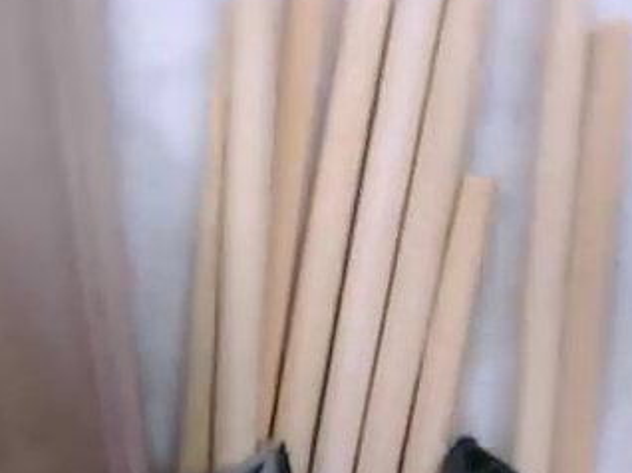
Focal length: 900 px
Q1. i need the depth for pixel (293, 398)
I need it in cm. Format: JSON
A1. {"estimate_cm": 12.5}

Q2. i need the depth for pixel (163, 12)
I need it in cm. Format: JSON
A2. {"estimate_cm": 12.0}

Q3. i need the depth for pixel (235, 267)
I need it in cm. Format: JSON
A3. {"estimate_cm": 12.1}

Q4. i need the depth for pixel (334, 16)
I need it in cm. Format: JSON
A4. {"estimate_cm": 11.8}

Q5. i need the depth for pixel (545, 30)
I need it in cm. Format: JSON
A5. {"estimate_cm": 11.1}

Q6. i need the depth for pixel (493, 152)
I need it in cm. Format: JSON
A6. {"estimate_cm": 11.6}

